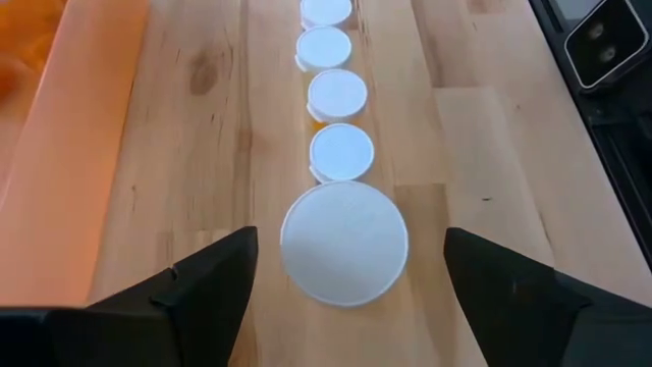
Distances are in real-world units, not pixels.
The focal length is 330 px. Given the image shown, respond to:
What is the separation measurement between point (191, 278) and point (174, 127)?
0.18m

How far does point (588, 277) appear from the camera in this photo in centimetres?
18.6

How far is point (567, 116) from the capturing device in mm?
228

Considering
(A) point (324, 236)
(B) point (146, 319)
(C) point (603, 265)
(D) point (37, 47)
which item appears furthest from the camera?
(D) point (37, 47)

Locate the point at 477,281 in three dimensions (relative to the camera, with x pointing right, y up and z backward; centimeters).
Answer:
(4.0, -2.6, -8.8)

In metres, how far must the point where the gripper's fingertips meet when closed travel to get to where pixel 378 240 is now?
0.01

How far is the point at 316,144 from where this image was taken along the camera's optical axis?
0.14 m

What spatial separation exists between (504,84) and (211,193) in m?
0.22

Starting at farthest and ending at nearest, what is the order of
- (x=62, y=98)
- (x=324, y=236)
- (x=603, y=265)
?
(x=603, y=265)
(x=62, y=98)
(x=324, y=236)

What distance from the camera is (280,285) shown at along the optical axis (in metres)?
0.18

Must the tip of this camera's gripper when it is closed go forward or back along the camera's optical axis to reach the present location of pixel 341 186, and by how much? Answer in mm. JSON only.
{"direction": "forward", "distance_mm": 22}

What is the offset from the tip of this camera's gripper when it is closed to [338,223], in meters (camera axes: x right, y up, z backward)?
(-0.006, 0.005, -0.014)

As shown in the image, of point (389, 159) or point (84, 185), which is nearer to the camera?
point (84, 185)

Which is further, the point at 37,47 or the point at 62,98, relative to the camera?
the point at 37,47

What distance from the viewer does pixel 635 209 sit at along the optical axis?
0.20m

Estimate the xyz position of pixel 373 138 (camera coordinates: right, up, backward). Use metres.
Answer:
(0.030, 0.032, -0.220)

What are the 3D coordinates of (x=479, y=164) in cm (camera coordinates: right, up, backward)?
(9.8, 1.4, -21.3)

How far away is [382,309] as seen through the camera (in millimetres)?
179

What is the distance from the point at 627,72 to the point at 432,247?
15.9 centimetres

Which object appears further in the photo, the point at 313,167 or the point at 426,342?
the point at 426,342

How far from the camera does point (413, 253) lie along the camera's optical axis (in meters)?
0.19

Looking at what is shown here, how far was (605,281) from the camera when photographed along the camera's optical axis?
18.5 cm

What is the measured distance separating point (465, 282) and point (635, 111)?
22.1 centimetres

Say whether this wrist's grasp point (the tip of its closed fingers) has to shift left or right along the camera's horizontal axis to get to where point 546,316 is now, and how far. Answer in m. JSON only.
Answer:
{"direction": "right", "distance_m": 0.033}

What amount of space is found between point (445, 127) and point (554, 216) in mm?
86

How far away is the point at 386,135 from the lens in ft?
0.72

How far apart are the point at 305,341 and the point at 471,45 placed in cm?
24.0
